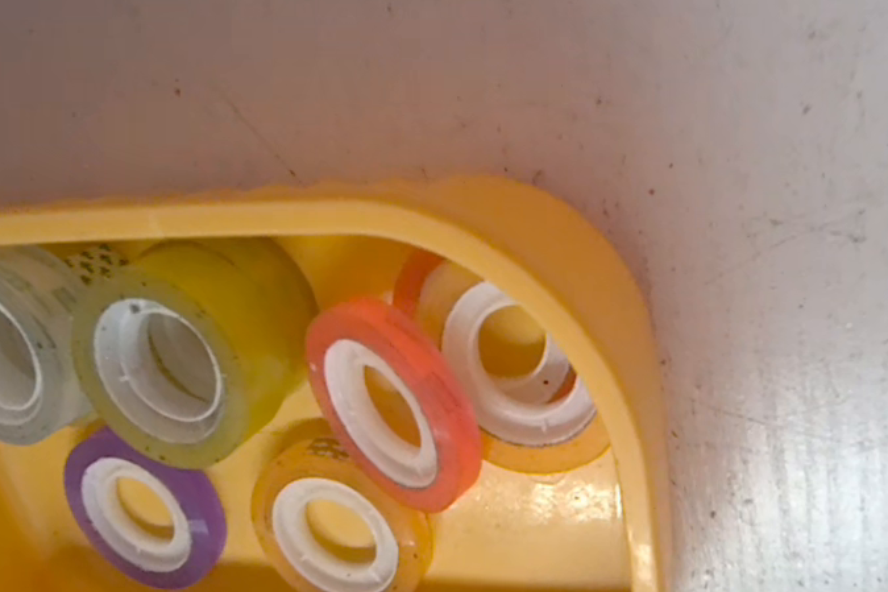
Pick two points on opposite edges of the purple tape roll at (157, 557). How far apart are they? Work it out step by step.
True span ≈ 5.4 cm
Opposite edges: (64, 478), (221, 551)
Span in the image = √((221 - 64)² + (551 - 478)²) = 173 px
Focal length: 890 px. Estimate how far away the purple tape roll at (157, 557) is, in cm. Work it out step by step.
Depth = focal length × true span / span in the image = 890 × 5.4 / 173 = 27.8 cm
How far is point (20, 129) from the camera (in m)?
0.239
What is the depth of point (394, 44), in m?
0.200
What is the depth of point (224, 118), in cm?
22.1
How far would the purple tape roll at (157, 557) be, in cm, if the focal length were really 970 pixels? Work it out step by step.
Depth = focal length × true span / span in the image = 970 × 5.4 / 173 = 30.3 cm
